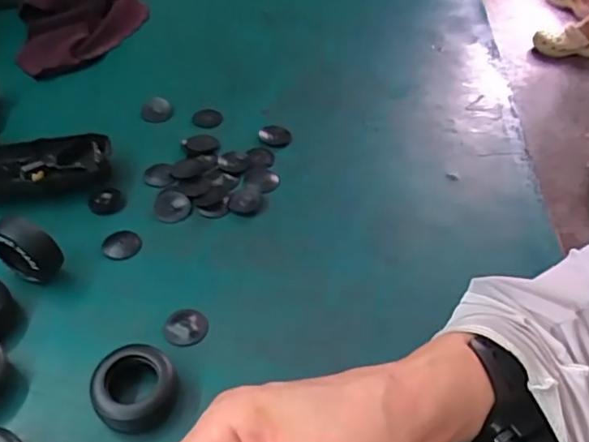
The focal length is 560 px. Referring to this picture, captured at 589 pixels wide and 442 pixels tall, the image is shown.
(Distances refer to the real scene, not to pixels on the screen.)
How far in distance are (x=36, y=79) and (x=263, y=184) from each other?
27.3 centimetres

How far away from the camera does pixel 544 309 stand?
0.298 metres

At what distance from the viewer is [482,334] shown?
0.927ft

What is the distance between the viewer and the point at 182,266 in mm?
405

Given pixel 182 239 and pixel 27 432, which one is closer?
pixel 27 432

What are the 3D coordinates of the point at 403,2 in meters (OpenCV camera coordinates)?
(0.126, -0.254, 0.662)

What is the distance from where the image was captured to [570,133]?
1.509 meters

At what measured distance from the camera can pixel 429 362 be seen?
25.9cm

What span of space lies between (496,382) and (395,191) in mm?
224

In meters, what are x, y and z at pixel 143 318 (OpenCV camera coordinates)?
(-0.103, 0.066, 0.378)

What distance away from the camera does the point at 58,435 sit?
32.2 cm

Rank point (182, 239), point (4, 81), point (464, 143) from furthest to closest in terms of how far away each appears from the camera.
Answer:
point (4, 81), point (464, 143), point (182, 239)

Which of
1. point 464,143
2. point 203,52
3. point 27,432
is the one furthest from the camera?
point 203,52

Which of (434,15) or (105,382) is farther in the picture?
(434,15)

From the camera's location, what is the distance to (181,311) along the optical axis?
1.249ft

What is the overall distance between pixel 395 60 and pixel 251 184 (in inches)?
8.99

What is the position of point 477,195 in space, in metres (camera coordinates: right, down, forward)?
(0.150, -0.021, 0.467)

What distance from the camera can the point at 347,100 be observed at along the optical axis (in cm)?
55.2

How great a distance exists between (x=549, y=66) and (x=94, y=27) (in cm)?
140.6

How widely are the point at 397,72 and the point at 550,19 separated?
4.550 ft

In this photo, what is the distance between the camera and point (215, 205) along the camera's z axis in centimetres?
44.8

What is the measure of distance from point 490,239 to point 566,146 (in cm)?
119.1

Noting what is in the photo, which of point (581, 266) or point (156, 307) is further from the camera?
point (156, 307)
